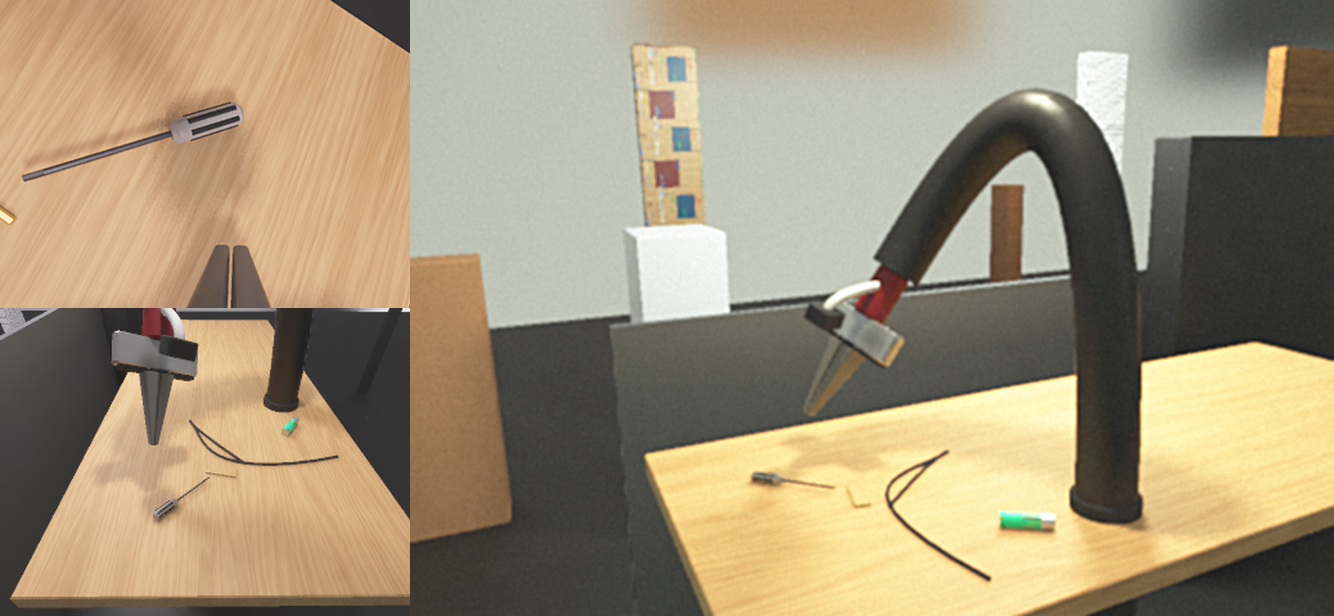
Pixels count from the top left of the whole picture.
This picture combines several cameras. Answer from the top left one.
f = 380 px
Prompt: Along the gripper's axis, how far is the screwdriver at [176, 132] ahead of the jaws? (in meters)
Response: Roughly 0.086 meters.

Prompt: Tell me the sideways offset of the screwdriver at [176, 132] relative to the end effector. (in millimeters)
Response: It's 32 millimeters left.

